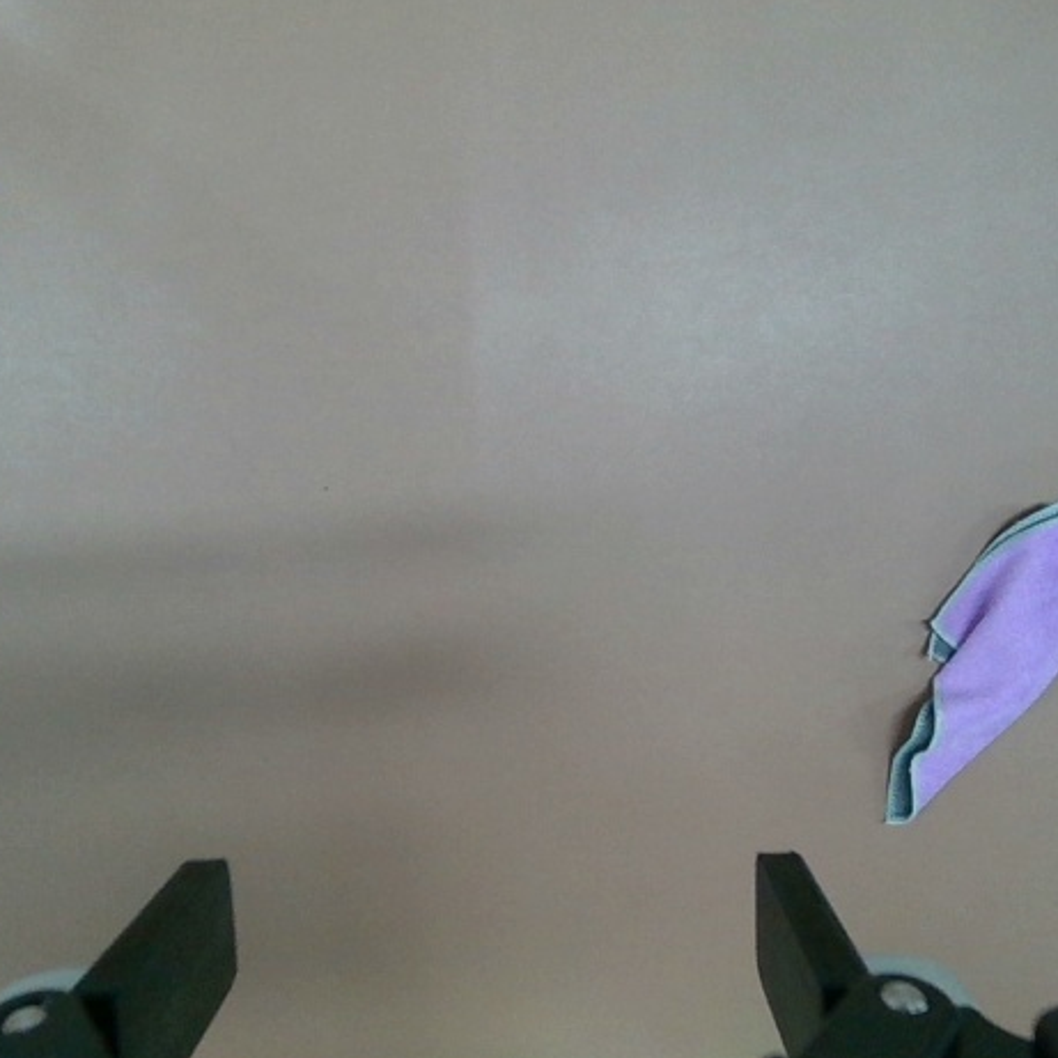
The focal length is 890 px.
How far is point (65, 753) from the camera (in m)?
0.670
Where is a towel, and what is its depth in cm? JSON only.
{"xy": [1015, 620], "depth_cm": 63.7}
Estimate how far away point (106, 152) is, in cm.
60.3
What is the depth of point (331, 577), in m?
0.647
